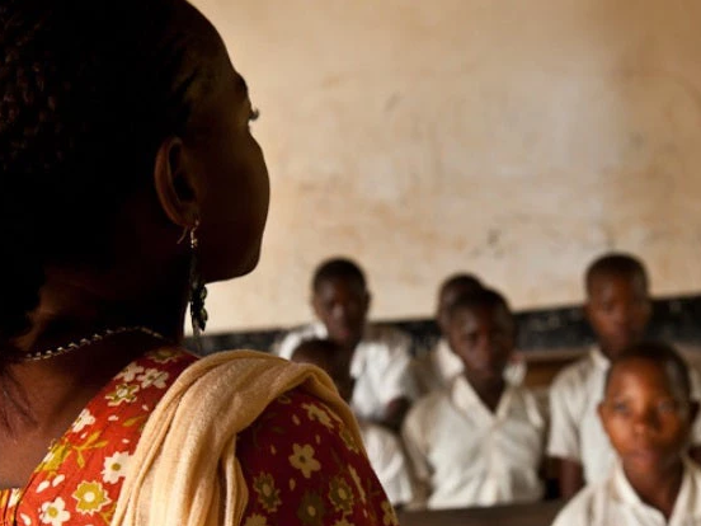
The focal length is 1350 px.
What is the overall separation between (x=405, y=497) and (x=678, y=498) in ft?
3.46

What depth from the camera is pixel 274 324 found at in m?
6.96

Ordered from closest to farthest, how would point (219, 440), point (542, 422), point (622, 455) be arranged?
point (219, 440)
point (622, 455)
point (542, 422)

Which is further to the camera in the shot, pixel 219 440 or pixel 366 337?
pixel 366 337

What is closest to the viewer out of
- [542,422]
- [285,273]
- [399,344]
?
[542,422]

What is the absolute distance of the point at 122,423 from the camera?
2.71ft

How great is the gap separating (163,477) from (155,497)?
0.01 metres

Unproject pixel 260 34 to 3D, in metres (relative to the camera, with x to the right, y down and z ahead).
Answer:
(-0.44, -1.12, 6.72)

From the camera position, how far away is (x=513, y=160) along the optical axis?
7.20m

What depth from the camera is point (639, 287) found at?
3.85 m

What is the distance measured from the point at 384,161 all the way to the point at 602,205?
49.7 inches

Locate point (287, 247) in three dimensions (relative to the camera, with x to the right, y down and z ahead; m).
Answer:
(-0.32, -0.08, 6.94)

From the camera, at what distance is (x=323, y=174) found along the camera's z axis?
6962 millimetres

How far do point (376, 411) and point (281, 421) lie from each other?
342 centimetres

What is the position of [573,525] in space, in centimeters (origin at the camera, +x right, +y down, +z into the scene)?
(43, 51, 259)

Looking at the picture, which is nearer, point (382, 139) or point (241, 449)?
point (241, 449)

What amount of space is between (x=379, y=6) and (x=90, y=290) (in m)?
6.16

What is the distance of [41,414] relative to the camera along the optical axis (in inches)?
34.3

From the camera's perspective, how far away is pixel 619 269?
385 cm

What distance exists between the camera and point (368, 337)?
4.55 metres

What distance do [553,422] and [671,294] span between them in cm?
413

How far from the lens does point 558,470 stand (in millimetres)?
3659

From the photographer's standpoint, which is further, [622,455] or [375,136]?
[375,136]
